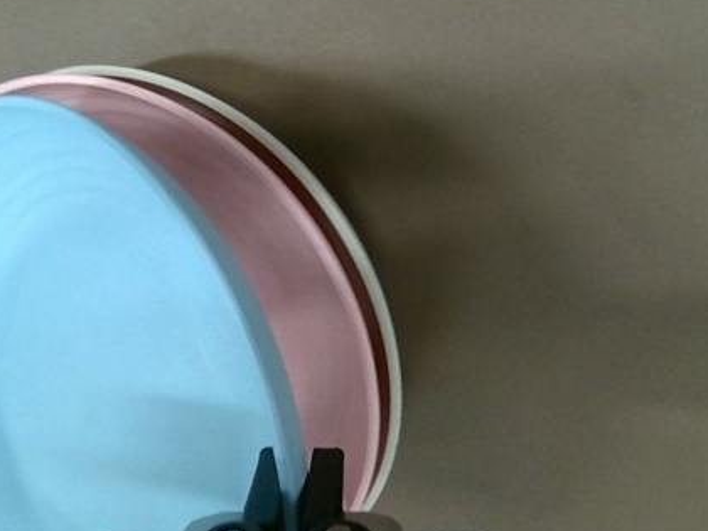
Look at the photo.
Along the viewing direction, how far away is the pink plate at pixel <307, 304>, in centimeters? 18
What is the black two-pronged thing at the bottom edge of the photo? A gripper's jaws
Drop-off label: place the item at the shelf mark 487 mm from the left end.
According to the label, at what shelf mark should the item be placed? 487 mm
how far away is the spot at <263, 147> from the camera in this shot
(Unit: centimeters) 20
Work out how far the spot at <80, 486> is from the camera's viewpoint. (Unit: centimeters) 22
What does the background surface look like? Plain brownish-tan surface
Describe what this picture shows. Black gripper jaws are at the edge of a stack of round dishes, with a light blue one on top of a pink one and a pale-rimmed one, against a plain tan surface.
